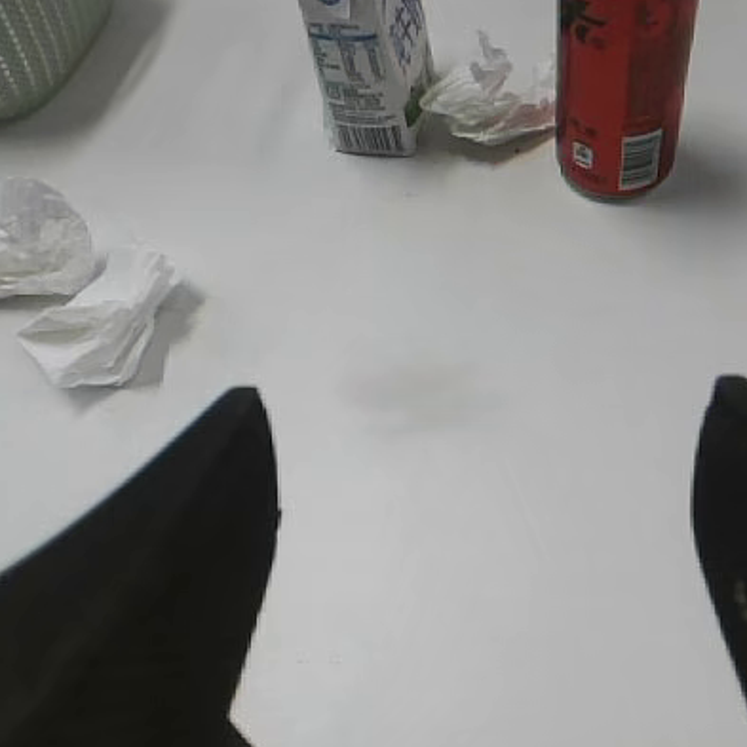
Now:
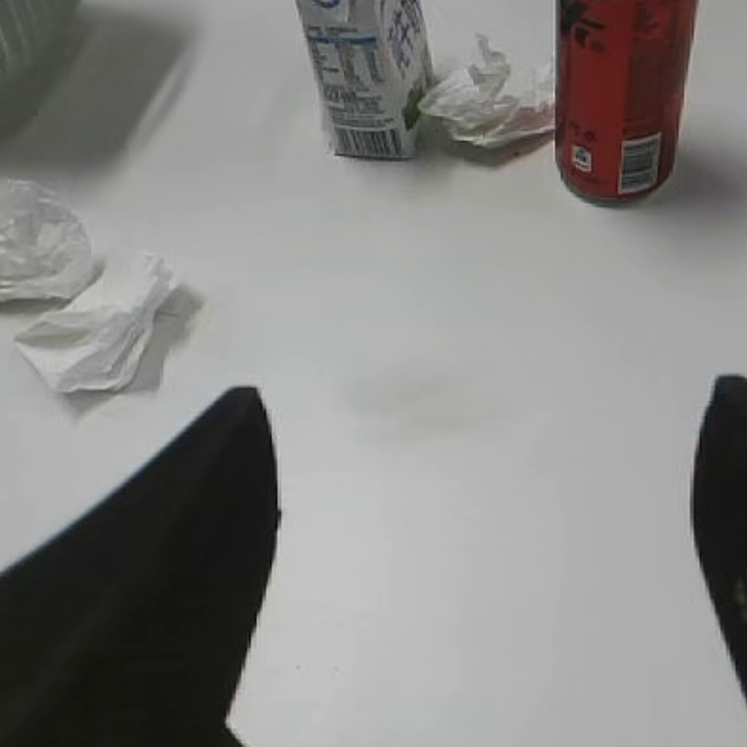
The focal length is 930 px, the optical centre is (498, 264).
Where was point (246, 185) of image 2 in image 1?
[247, 181]
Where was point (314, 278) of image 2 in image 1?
[315, 274]
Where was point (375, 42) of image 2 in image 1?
[376, 39]
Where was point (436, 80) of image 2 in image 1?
[437, 77]
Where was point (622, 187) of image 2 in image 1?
[623, 183]
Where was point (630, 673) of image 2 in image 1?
[629, 667]
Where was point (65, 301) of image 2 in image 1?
[67, 297]
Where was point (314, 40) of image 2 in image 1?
[315, 37]
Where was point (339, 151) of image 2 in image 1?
[340, 147]
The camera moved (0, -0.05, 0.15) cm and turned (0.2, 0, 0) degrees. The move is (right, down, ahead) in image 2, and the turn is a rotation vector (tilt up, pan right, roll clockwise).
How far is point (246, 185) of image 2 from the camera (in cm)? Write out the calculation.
Match in image 1: (247, 181)
Lens distortion: small
With the camera's turn undone = (247, 181) rotated by (-0.2, 0, 0) degrees = (247, 184)
Shift in x = 247 - 246 = 1 px, too small to triangulate
Estimated depth ≈ 44.6 cm
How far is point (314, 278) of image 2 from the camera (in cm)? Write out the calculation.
Match in image 1: (315, 274)
Lens distortion: small
With the camera's turn undone = (315, 274) rotated by (-0.2, 0, 0) degrees = (315, 277)
Shift in x = 315 - 314 = 1 px, too small to triangulate
Estimated depth ≈ 40.8 cm
